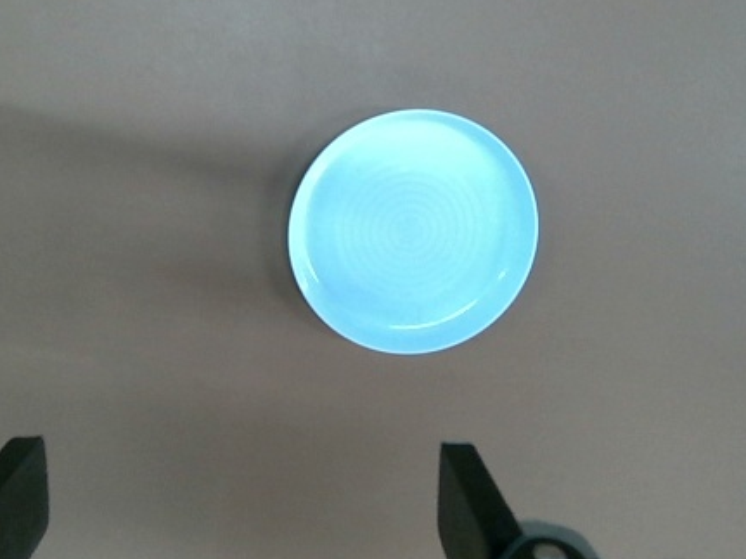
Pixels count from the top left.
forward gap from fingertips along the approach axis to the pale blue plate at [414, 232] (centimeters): 34.9
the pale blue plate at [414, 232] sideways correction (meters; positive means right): 0.106
